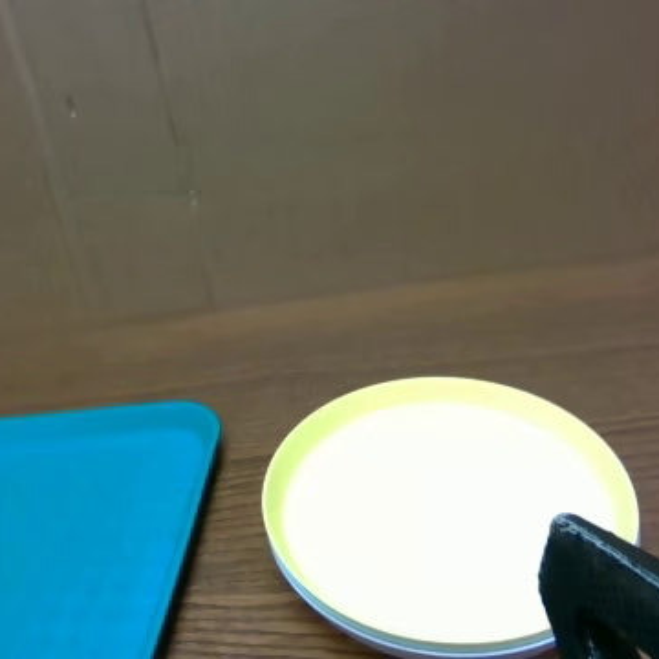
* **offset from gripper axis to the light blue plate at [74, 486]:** left by 13cm, down by 20cm
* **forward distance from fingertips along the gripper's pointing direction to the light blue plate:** 26cm
